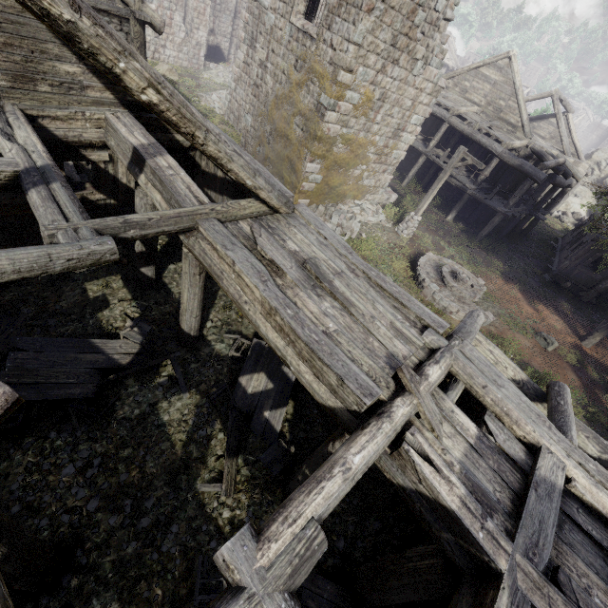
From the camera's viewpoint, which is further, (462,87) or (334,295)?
(462,87)

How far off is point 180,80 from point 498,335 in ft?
86.4

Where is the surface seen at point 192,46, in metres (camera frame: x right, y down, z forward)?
(-9.19, -21.22, 25.02)

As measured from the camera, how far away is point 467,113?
64.5 feet

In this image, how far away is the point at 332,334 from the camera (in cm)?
488

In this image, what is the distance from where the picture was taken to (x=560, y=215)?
99.1 feet

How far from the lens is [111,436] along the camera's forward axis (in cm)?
705

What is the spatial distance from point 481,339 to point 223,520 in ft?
23.5

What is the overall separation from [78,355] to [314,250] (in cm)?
634

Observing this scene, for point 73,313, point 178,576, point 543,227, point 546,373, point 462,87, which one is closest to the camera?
point 178,576

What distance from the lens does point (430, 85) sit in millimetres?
13273

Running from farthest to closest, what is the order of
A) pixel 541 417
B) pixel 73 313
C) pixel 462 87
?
pixel 462 87 → pixel 73 313 → pixel 541 417

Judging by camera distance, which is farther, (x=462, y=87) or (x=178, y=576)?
(x=462, y=87)

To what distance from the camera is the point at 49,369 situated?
23.1 ft

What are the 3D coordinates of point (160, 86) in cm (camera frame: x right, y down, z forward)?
(-175, -265, 371)

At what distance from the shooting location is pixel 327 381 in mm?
4441

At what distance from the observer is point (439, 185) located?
14930mm

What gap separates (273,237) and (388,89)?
1035 centimetres

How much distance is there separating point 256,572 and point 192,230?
5.29m

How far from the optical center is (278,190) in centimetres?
645

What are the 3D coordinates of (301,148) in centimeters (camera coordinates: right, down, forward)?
(-10, -670, 1311)

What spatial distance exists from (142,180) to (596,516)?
982 centimetres

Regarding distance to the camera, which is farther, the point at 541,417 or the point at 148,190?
the point at 148,190
